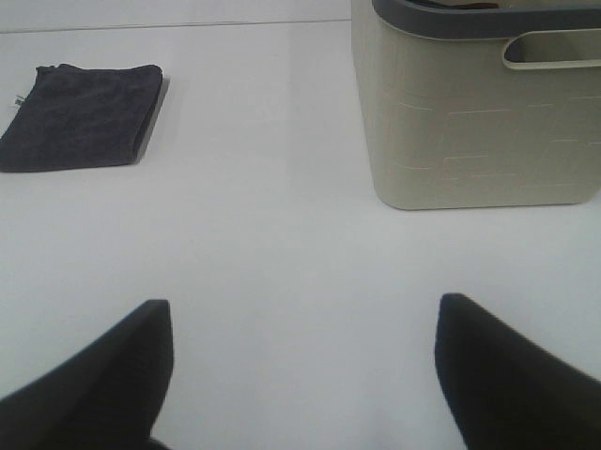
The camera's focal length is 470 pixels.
Question: Point [318, 96] is how far from the camera?
Answer: 0.564 metres

Question: Judge whether point [449, 33] lies more than 0.66 metres away from the camera.
Answer: no

Question: Next: point [308, 353] or point [66, 241], which is closer to the camera?
Answer: point [308, 353]

